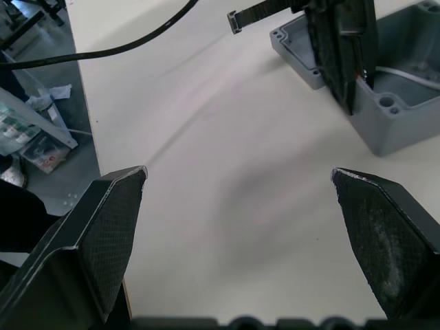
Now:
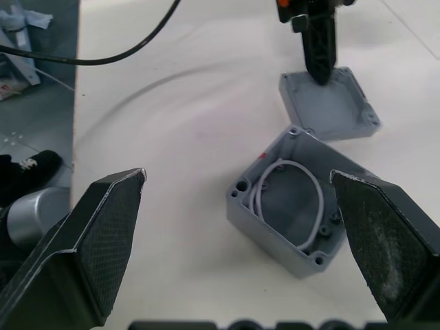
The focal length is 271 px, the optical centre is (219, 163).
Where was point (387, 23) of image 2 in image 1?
out of view
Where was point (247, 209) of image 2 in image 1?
moved
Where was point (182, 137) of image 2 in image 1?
[192, 123]
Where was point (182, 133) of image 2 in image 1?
[192, 120]
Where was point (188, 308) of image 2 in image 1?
[242, 277]
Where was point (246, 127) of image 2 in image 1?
[251, 92]
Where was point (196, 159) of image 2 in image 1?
[211, 138]
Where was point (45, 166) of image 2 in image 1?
hidden
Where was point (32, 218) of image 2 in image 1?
hidden
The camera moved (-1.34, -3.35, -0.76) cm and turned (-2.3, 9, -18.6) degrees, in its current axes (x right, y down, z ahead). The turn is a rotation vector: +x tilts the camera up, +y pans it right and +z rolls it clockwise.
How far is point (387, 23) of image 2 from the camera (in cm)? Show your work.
Match in image 1: out of view, so can't triangulate
Depth ≈ 32.3 cm
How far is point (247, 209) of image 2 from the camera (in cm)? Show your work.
Match in image 1: it moved, so can't triangulate
Depth ≈ 15.6 cm
